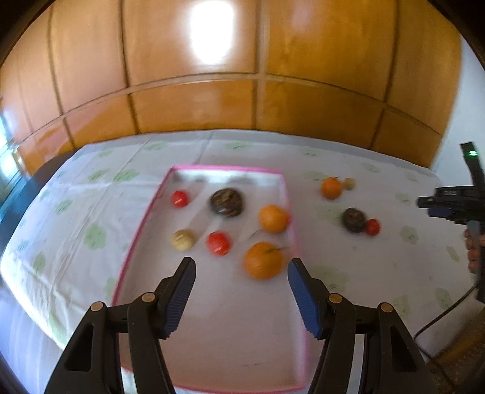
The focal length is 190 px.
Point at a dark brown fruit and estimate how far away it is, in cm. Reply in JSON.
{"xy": [226, 202], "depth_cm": 24.8}
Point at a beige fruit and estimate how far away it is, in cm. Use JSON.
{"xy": [182, 239], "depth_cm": 20.6}
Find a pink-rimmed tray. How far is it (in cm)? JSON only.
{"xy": [227, 168], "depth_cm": 30.1}
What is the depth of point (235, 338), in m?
0.153
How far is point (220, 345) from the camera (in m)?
0.147
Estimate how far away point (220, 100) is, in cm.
43.4
